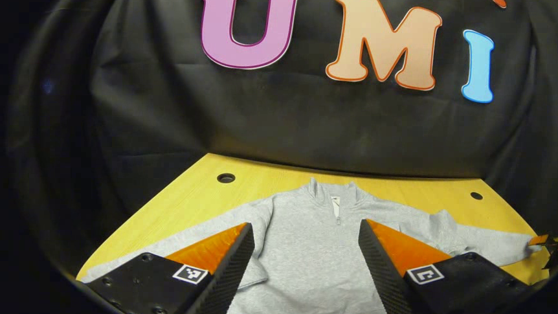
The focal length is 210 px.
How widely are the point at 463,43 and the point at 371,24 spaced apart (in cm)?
30.6

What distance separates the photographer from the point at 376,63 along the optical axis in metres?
0.43

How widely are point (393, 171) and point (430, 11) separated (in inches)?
22.15

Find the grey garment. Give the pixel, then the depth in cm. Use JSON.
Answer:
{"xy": [309, 280], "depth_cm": 28.3}

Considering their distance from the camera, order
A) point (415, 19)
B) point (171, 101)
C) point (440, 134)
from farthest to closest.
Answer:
point (171, 101) → point (440, 134) → point (415, 19)

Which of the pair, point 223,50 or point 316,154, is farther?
point 316,154

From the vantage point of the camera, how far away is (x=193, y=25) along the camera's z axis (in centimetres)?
44.8

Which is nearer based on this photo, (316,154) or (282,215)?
(282,215)

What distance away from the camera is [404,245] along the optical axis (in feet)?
0.32

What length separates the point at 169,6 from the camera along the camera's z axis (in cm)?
40.1

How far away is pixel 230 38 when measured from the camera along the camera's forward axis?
0.46 metres

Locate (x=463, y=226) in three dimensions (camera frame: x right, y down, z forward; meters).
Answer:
(0.409, 0.205, 0.310)

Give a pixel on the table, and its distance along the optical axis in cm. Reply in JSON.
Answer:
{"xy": [199, 199], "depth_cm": 46.9}

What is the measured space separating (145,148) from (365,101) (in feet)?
2.34

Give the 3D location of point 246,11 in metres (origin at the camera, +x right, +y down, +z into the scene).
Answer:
(-0.101, -0.419, 0.407)

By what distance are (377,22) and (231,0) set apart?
0.39m

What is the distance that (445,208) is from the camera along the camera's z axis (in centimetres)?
41.2

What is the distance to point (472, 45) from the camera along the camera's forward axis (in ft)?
1.02

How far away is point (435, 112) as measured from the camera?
17.45 inches
